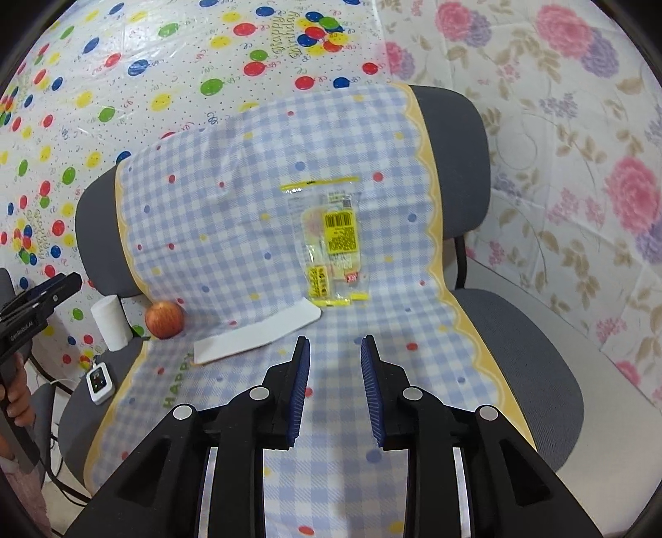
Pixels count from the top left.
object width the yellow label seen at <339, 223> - 0.049 m
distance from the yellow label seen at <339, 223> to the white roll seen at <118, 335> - 0.504 m
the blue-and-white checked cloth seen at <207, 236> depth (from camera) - 0.372 m
